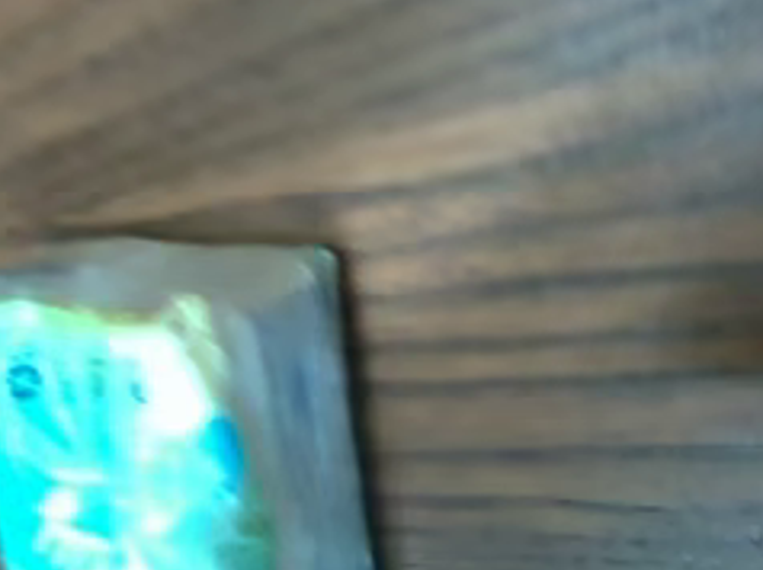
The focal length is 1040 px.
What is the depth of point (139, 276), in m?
0.131
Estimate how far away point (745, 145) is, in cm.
10.6
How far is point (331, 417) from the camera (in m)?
0.133
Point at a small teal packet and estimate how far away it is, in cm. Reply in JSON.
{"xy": [171, 536], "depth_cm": 12.4}
